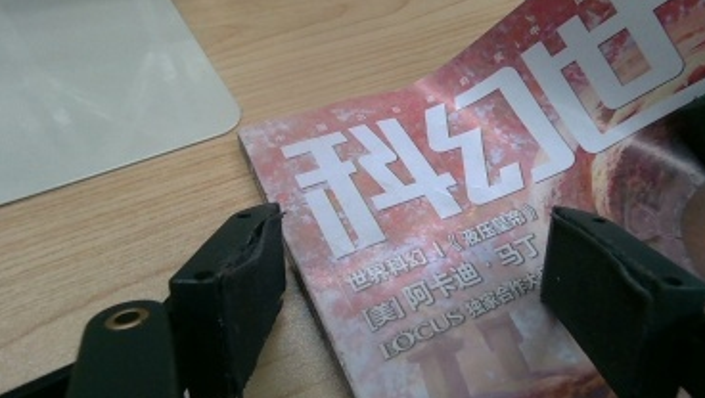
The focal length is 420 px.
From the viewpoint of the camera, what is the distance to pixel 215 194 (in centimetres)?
12.1

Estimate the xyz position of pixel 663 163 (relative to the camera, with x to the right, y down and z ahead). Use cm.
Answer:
(9.3, -1.1, 11.9)

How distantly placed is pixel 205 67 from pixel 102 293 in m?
0.087

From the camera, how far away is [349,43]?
0.559ft

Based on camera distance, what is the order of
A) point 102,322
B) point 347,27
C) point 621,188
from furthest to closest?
point 347,27 → point 621,188 → point 102,322

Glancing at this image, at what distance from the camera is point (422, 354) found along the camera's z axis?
97 mm

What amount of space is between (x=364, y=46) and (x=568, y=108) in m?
0.082

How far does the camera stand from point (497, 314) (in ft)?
0.332

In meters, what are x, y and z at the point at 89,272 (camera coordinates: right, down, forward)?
(-0.064, 0.018, 0.104)

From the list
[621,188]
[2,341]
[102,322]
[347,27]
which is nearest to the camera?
[102,322]

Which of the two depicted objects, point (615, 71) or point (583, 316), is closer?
point (583, 316)

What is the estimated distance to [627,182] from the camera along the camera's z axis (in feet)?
0.396

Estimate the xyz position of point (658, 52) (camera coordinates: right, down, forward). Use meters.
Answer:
(0.089, -0.043, 0.117)

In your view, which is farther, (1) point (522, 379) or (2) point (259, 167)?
(2) point (259, 167)

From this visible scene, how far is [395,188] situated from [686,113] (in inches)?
3.35

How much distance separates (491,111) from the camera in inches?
5.58

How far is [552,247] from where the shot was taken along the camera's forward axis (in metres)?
0.087

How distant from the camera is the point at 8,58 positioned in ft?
0.479

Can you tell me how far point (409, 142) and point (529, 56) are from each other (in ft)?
0.165

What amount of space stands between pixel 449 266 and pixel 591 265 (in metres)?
0.040

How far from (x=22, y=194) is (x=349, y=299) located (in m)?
0.092

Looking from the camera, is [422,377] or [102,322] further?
[422,377]

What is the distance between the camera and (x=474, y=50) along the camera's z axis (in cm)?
14.8
